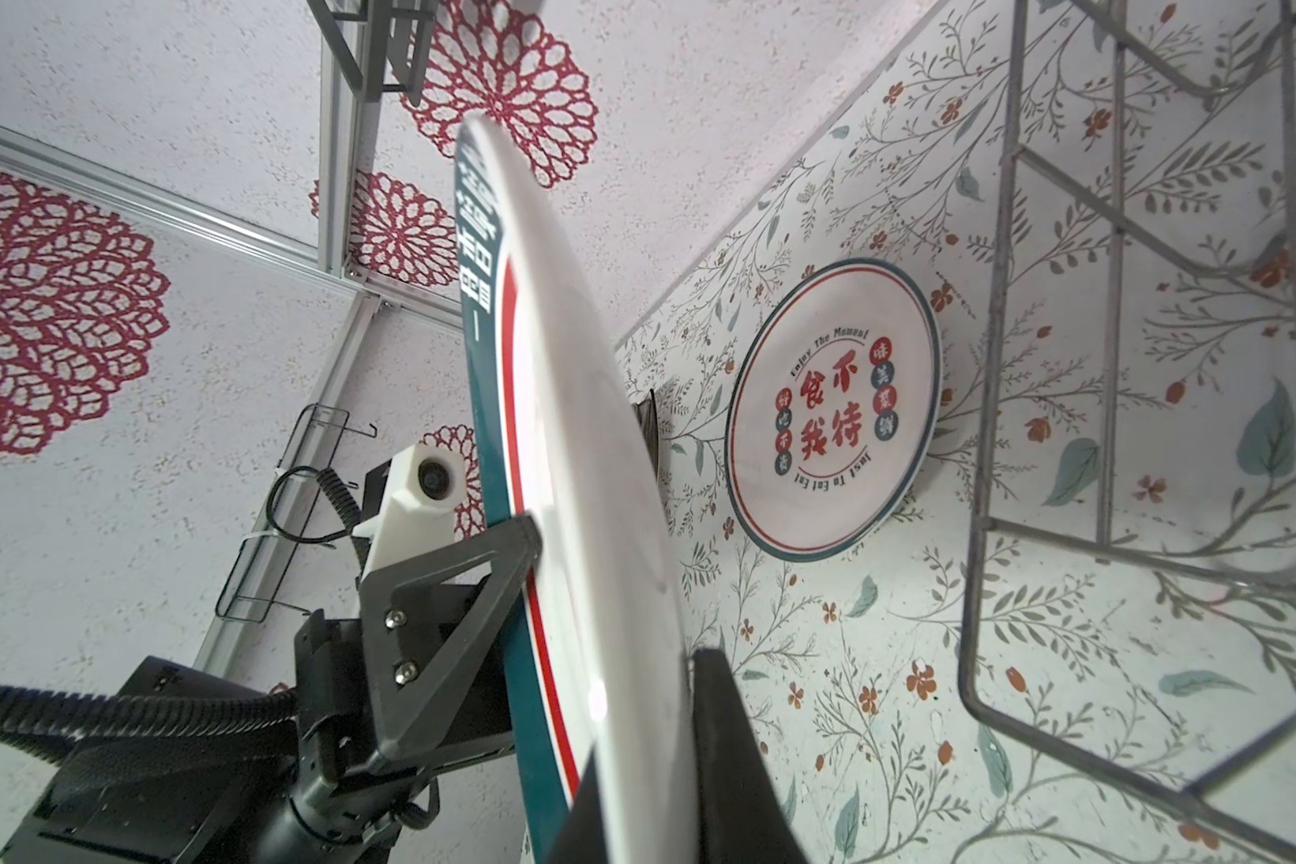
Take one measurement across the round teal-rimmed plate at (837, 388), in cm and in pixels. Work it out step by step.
Physical span ≈ 19.6 cm
Edge pixels: (782, 558), (884, 262)
Apparent span = sqrt((884 - 782)^2 + (558 - 262)^2) = 313 px
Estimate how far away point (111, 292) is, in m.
0.651
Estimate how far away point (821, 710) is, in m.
0.314
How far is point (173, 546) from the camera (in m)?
0.600
